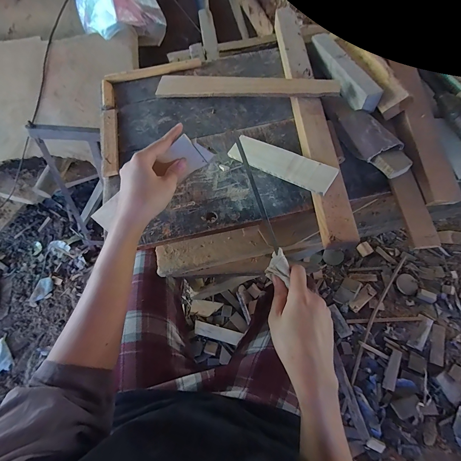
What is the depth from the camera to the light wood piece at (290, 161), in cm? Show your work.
Opposite edges: (232, 146), (332, 182)
Physical size across the line of sight ≈ 18.5 cm
Size in the image = √((332 - 232)² + (182 - 146)²) = 106 px
Focal length ≈ 250 px
Distance from the camera = focal length × physical size / size in the image = 250 × 18.5 / 106 = 43.6 cm
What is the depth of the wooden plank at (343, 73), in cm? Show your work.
Opposite edges: (311, 38), (376, 106)
Physical size across the line of sight ≈ 18.4 cm
Size in the image = √((376 - 311)² + (106 - 38)²) = 94 px
Distance from the camera = focal length × physical size / size in the image = 250 × 18.4 / 94 = 48.9 cm
